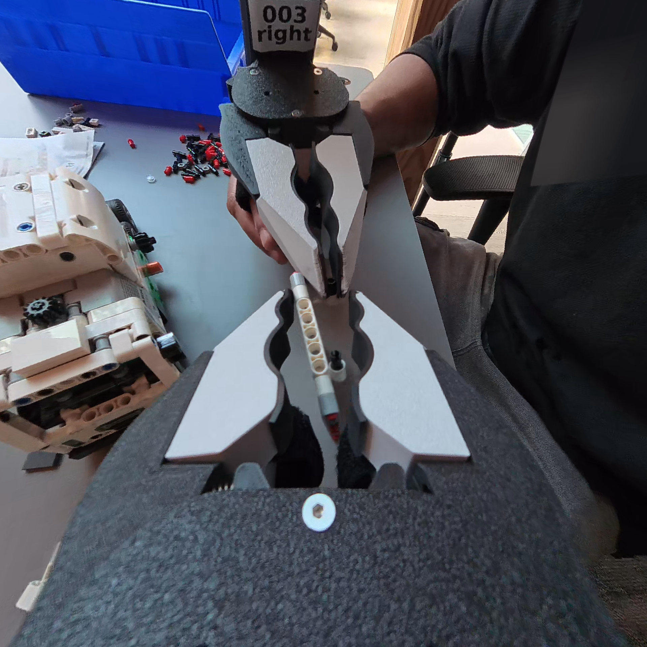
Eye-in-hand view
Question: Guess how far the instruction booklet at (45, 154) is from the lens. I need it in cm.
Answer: 30.1

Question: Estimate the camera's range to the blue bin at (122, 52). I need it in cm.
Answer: 32.2

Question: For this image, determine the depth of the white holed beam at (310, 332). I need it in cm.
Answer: 13.5

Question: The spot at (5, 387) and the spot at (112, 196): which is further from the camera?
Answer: spot at (112, 196)

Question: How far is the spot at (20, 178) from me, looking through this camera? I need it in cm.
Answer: 13.9

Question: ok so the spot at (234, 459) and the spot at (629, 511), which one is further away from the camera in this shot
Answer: spot at (629, 511)

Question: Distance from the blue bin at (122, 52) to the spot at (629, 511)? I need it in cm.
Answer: 78.0

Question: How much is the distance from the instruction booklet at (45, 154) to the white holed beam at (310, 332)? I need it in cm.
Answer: 39.4

